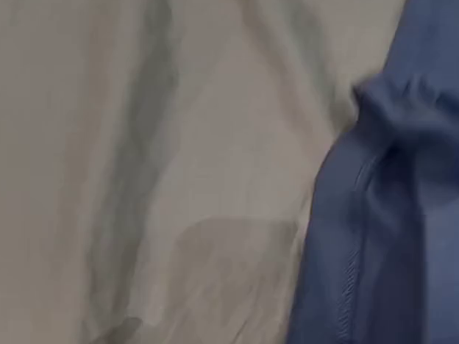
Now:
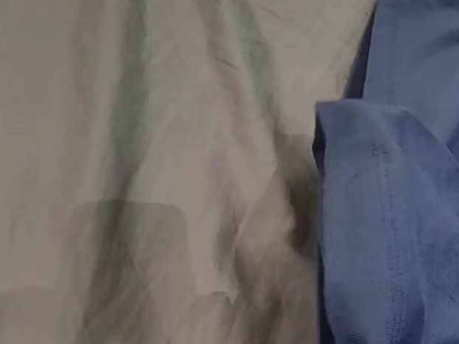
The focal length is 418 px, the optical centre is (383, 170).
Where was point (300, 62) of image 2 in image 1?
[354, 23]
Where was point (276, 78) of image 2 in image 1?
[327, 42]
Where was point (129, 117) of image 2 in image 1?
[155, 105]
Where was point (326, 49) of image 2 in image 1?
[384, 6]
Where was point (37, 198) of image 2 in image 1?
[52, 209]
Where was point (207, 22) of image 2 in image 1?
out of view
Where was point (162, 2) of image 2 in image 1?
out of view
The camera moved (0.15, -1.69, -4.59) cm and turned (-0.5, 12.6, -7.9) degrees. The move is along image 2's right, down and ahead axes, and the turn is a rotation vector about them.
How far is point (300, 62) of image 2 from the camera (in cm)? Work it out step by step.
Same point in image 1: (354, 23)
Lens distortion: too large to triangulate
Estimated depth ~ 24.5 cm
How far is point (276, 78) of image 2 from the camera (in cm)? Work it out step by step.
Same point in image 1: (327, 42)
Lens distortion: small
Without the rotation = (327, 42) rotated by (0.5, -12.6, 7.9) degrees = (249, 18)
Shift in y = 18 - 78 = -60 px
Pixels from centre = 18 - 170 = -152 px
Depth = (focal length * move down - pixels from centre * move ahead) / shift = (418 * (-1.69) - (-152) * (-4.59)) / (-60) = (-706.42 - 697.68) / (-60) = -1404.1 / (-60) = 23.4 cm
